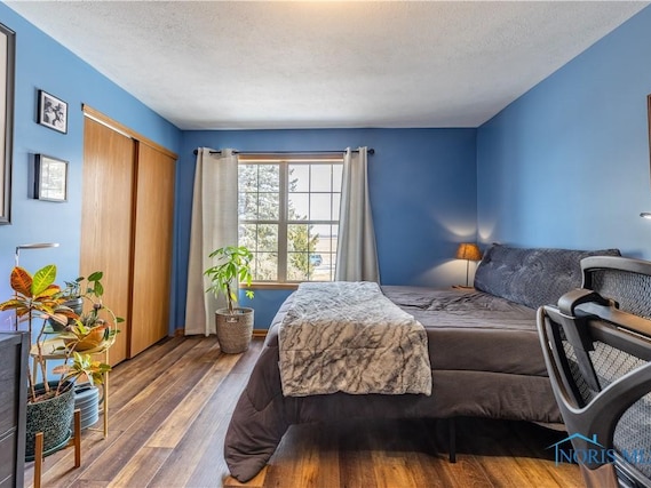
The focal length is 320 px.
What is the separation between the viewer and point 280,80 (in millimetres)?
2588

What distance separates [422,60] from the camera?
7.58 feet

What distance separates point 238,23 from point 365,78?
109 centimetres

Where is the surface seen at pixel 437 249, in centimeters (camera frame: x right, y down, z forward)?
(129, 7, 379)

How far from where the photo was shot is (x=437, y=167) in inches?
149

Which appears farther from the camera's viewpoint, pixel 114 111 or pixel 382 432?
pixel 114 111

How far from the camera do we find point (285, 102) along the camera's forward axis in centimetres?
302

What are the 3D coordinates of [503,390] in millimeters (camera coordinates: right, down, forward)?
(869, 717, 1617)

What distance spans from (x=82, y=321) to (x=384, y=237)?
2.95 metres

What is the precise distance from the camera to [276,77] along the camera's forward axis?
253 cm

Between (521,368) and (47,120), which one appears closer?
(521,368)

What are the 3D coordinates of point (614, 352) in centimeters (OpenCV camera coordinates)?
(59, 22, 68)

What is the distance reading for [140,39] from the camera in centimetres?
200

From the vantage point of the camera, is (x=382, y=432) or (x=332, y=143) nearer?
(x=382, y=432)

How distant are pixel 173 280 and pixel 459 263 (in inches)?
131

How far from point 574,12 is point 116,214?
3467 mm

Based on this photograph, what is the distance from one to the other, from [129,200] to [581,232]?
3627 millimetres

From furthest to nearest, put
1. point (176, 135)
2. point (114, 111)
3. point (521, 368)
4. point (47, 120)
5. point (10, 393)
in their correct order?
1. point (176, 135)
2. point (114, 111)
3. point (47, 120)
4. point (521, 368)
5. point (10, 393)

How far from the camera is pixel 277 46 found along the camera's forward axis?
82.6 inches

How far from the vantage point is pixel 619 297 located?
70cm

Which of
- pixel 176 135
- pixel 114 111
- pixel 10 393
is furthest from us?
pixel 176 135

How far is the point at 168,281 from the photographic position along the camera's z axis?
3613 millimetres

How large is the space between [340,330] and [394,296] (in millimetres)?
1090
